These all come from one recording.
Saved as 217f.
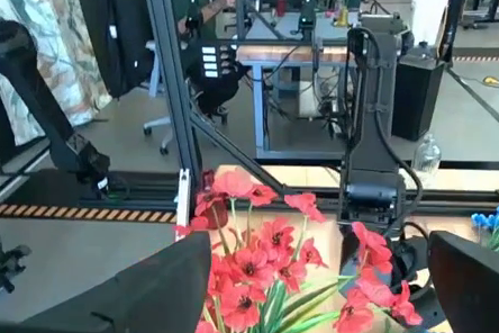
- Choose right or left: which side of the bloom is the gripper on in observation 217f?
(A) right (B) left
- B
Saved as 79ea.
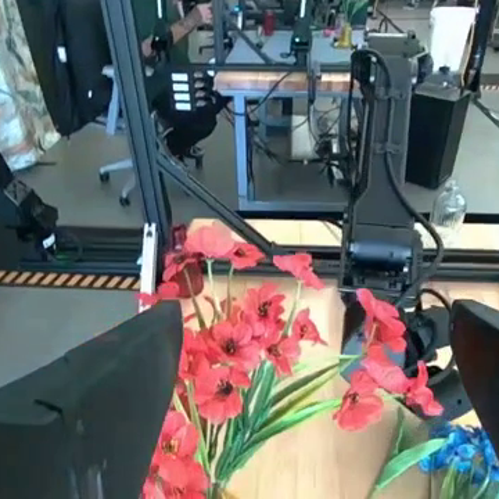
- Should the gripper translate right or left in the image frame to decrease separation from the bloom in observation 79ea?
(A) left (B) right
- B
